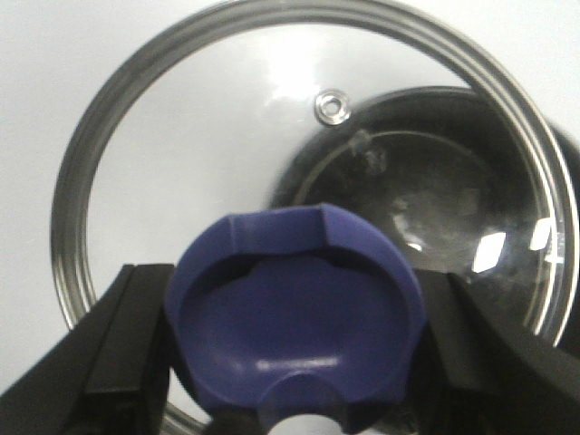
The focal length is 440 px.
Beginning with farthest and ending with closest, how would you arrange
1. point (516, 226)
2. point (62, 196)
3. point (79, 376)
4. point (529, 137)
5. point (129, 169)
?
point (129, 169) > point (516, 226) > point (529, 137) > point (62, 196) > point (79, 376)

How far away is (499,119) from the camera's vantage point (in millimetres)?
199

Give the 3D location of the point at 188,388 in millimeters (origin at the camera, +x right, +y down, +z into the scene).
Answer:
(-21, 39, 90)

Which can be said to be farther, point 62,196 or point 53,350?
point 62,196

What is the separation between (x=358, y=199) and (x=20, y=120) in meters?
0.238

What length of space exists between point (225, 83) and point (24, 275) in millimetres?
194

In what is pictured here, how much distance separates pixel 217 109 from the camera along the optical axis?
30.4 centimetres

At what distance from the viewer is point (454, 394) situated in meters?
0.076

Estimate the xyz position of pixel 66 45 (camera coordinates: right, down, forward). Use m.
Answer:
(-0.153, -0.103, 0.305)

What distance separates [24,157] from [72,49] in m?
0.082

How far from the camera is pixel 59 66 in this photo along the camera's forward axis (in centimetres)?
30.6

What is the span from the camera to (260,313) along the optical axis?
0.091m

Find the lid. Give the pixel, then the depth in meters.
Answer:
[181,136], 0.304 meters

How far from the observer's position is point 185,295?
8.6 cm

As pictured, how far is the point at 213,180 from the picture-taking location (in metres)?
0.308

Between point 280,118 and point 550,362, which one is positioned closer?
point 550,362

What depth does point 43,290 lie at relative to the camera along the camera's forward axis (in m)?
0.314

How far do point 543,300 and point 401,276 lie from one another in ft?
0.443
